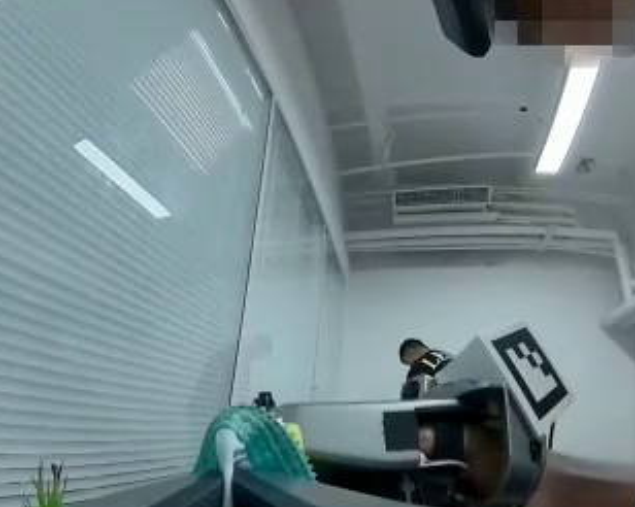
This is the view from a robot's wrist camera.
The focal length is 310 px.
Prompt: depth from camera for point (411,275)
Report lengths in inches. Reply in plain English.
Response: The depth of point (411,275) is 131.3in.

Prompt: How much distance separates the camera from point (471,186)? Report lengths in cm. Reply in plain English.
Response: From the lens, point (471,186) is about 291.1cm away.

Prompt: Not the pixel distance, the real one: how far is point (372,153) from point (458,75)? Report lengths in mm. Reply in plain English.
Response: Straight-line distance, point (372,153) to point (458,75): 1026mm.

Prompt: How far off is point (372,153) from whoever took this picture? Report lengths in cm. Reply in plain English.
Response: Point (372,153) appears at a camera distance of 307.2cm.

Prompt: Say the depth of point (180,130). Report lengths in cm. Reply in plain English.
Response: Looking through the camera, point (180,130) is about 72.3cm away.

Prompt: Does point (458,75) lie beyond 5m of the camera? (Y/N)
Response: N

